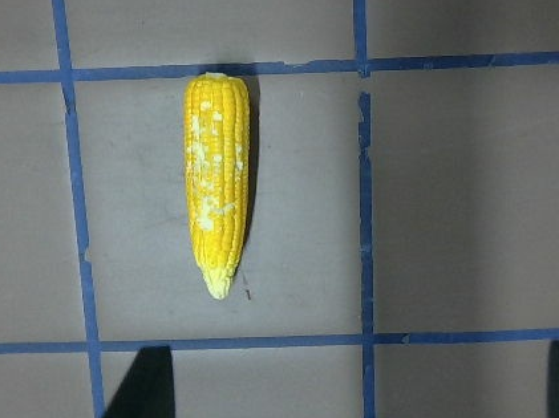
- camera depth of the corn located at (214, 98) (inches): 17.8
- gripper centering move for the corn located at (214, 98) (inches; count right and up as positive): -3.3, 2.1
